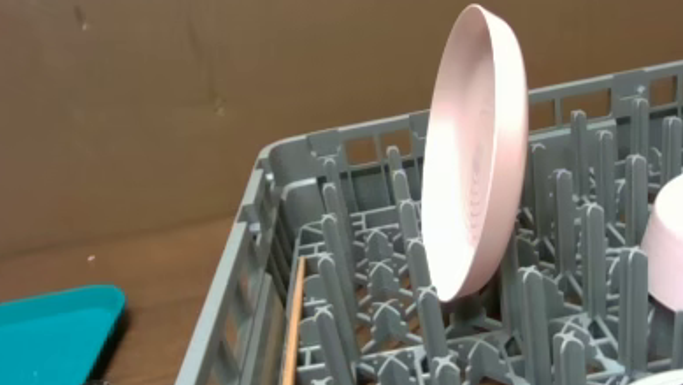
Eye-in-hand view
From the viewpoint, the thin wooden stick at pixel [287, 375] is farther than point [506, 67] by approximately 7 cm.
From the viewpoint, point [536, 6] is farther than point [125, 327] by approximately 8 cm.
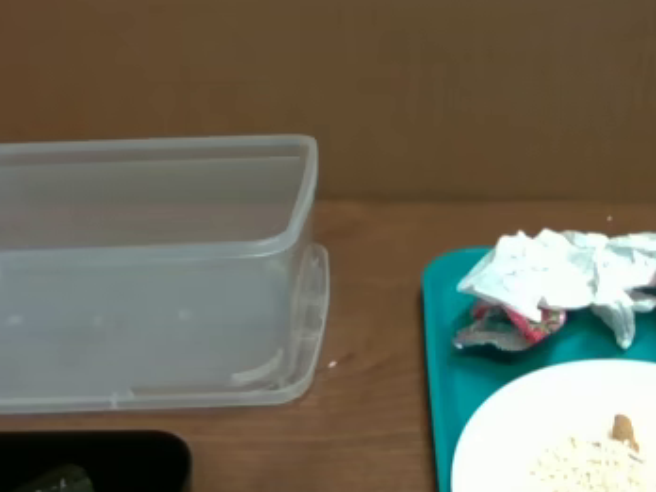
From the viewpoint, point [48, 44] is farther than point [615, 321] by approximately 22 cm.
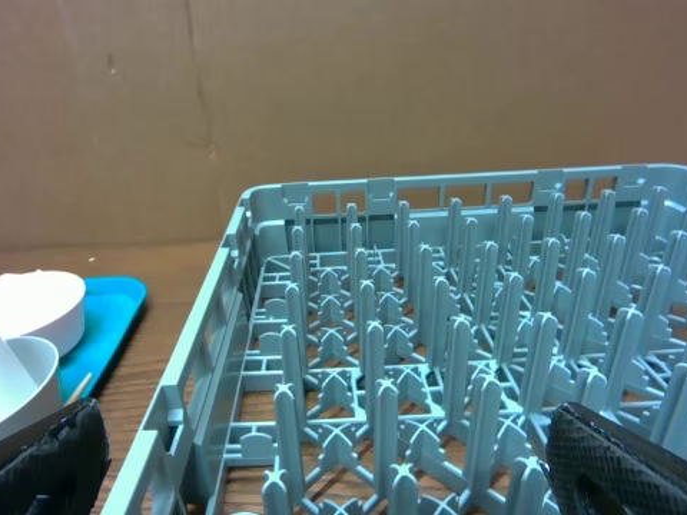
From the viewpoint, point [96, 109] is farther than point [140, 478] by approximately 36 cm.
